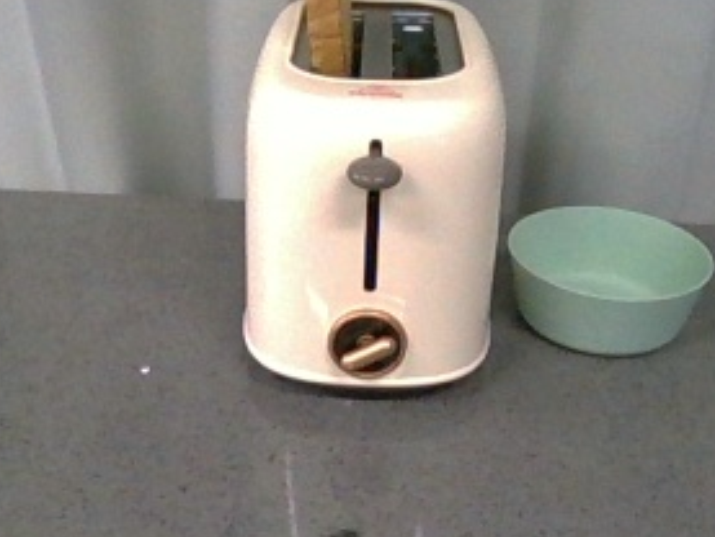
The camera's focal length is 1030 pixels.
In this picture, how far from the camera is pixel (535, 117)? Its depth is about 75.2cm.
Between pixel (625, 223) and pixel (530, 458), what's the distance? Close to 21.7cm.
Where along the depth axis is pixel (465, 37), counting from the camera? Somewhere near 58.7cm.
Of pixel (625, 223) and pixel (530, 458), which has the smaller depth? pixel (530, 458)
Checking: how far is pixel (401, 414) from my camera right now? About 54.4cm.
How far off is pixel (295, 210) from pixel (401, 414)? Approximately 12.7cm.
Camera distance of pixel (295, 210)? Around 49.4cm.
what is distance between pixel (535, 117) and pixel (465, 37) Estimated: 18.0cm.
